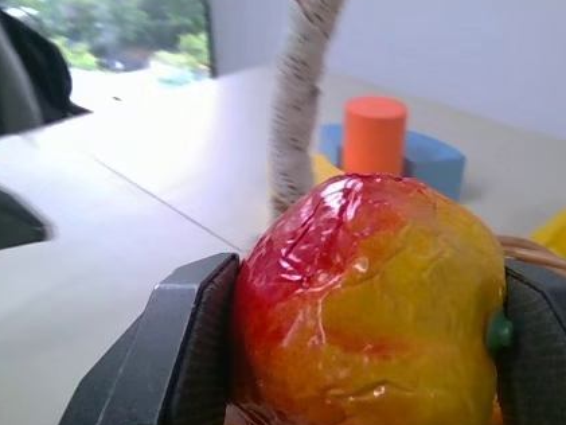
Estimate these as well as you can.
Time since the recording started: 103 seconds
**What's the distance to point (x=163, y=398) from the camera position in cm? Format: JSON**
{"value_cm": 6.1}

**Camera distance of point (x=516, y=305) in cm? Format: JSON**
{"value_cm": 8.3}

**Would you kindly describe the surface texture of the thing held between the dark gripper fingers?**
Shiny, smooth and slightly wrinkled

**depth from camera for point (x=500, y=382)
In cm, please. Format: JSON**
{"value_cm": 8.7}

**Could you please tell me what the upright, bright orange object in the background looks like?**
It looks like a toy block shaped like a cylinder.

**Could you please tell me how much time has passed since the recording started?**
103 seconds have passed since the recording started.

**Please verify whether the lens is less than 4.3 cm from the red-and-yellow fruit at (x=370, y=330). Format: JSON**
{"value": false}

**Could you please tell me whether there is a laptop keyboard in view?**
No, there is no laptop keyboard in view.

